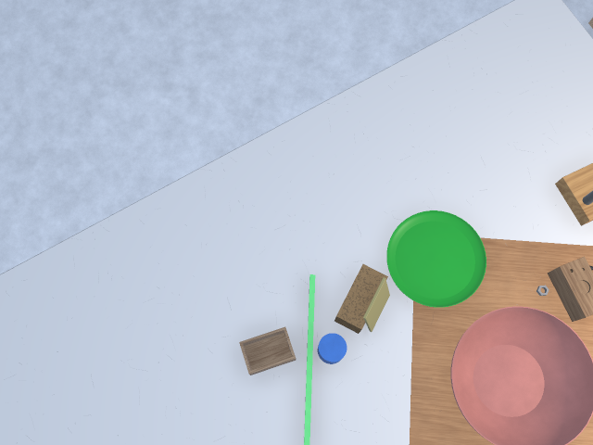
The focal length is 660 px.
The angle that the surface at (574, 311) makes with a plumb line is 0 deg.
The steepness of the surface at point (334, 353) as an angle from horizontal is 0 deg.
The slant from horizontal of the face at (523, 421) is 39 deg.
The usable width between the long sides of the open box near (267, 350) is 4 centimeters.
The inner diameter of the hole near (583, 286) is 2 centimeters.
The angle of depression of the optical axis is 74 deg.
